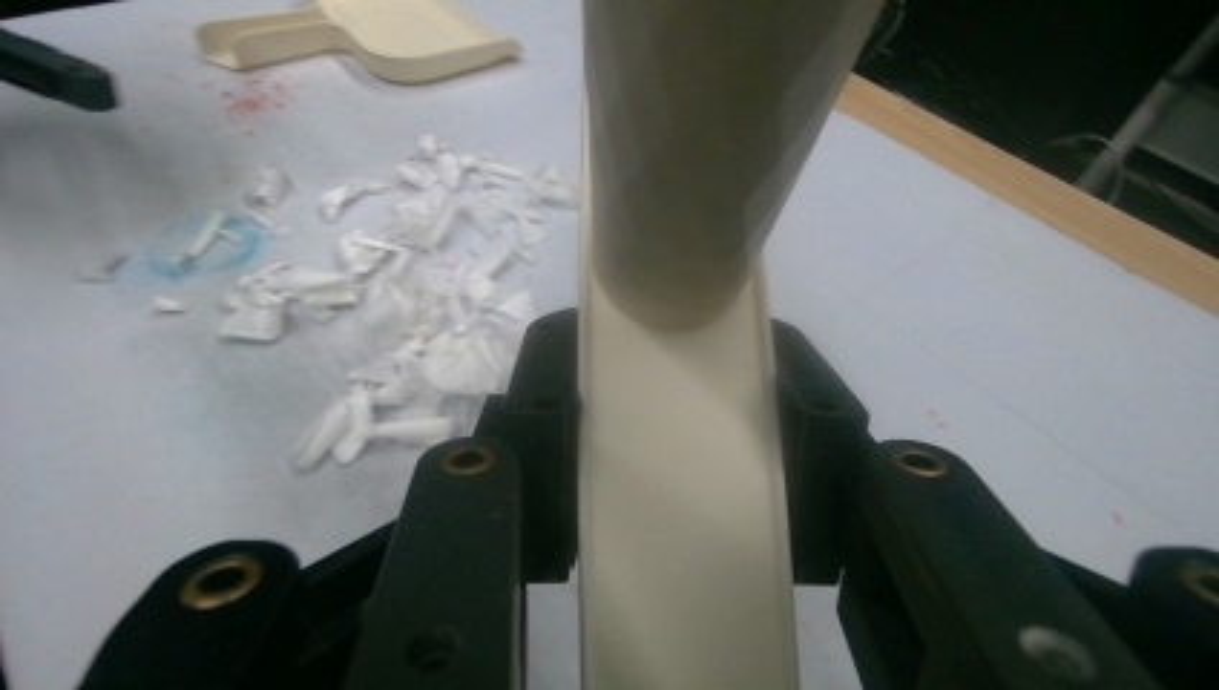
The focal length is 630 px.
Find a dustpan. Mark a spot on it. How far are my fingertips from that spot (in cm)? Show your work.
Where the fingertips would meet: at (657, 381), depth ≈ 11.2 cm
Dustpan: at (429, 30), depth ≈ 46.2 cm
Forward = object depth − fingertip depth = 46.2 − 11.2 = 35.0 cm
Right of the fingertips ≈ -14.1 cm
Down from the fingertips ≈ -24.0 cm
Distance = √(forward² + right² + down²) = √(35.0² + (-14.1)² + (-24.0)²) = 44.7 cm
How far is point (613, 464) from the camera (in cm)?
8.3
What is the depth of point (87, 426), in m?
0.232
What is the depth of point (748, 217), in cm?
8.1
